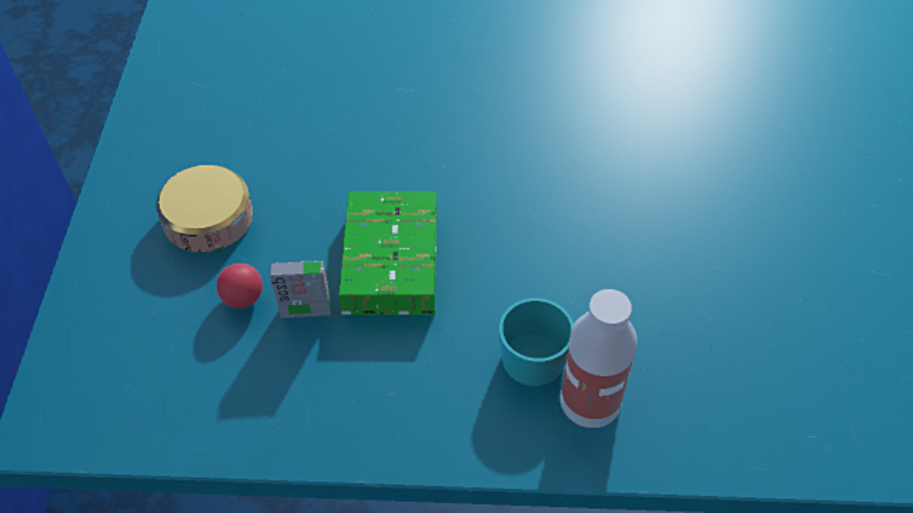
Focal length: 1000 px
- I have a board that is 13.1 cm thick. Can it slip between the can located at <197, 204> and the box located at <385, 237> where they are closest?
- Nope
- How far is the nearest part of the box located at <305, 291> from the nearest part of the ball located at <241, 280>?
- Approximately 1.6 cm
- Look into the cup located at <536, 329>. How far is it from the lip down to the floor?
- Approximately 4.4 cm
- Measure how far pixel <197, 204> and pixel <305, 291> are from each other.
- Approximately 14.9 cm
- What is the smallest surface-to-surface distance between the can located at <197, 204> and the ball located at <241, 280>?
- Approximately 4.0 cm
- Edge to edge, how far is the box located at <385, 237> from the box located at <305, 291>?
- Approximately 1.0 cm
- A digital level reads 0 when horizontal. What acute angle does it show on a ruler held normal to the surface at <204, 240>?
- Approximately 2°
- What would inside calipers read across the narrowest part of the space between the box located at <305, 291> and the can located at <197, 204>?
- Approximately 8.5 cm
